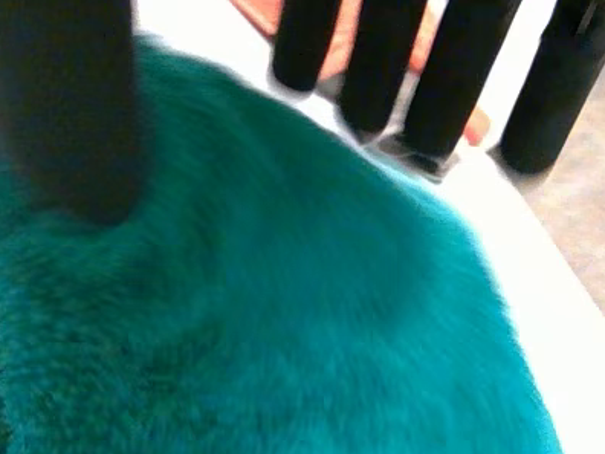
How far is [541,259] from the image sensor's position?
2.231 feet

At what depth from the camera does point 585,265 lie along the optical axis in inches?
29.31

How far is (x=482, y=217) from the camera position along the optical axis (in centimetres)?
60.6

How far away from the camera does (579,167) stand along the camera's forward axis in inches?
31.35

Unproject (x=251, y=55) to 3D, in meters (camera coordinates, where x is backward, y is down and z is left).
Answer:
(-0.468, -0.134, 0.040)

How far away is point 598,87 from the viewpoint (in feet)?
2.680

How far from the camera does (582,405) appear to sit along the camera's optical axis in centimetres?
44.8

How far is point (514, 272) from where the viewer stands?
1.815 feet

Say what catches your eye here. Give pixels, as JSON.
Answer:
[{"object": "green towel", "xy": [265, 434]}]

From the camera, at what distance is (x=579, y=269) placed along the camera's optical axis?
29.45 inches
